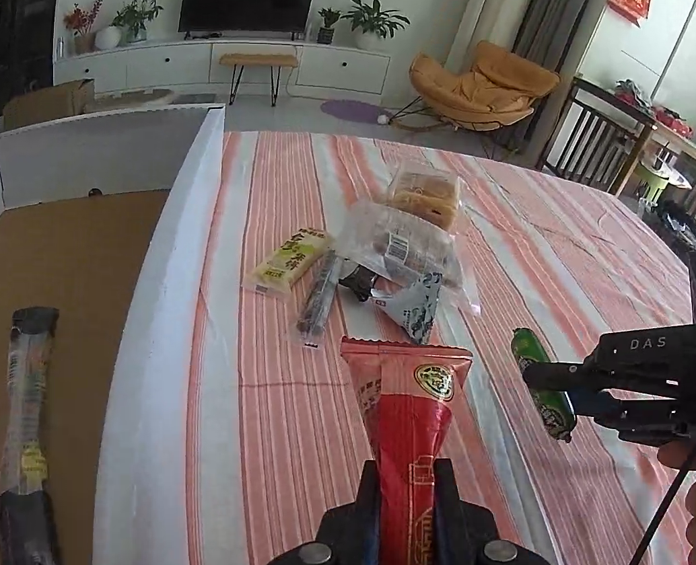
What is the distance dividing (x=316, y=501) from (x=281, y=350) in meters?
0.12

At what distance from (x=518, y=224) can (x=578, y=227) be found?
14.4 centimetres

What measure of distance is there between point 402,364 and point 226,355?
0.20 meters

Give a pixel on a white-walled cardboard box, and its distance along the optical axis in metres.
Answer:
(157, 280), 0.194 metres

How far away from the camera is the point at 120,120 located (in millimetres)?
384

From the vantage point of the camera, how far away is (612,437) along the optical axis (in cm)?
27.7

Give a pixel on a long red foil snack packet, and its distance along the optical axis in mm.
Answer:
(408, 509), 89 mm

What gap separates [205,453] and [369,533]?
7.07 inches

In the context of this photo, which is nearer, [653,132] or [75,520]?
[75,520]

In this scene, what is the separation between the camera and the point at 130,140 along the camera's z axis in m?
0.40

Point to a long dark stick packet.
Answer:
(26, 462)

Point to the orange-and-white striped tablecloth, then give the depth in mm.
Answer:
(292, 414), 258 mm

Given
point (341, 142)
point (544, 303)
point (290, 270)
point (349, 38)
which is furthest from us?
point (349, 38)

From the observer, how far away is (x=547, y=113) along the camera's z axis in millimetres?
2345

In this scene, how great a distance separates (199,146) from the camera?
0.32 metres

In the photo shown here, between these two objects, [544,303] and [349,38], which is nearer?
[544,303]

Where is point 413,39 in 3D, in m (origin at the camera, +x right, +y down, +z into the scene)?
(0.391, -1.786, 2.600)

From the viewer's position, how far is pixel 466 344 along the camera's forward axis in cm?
33.3

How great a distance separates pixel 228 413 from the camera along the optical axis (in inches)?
9.83

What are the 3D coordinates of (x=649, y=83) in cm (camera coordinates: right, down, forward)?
(202.6, -158.2, 214.1)

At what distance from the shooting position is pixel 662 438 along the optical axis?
17.8cm
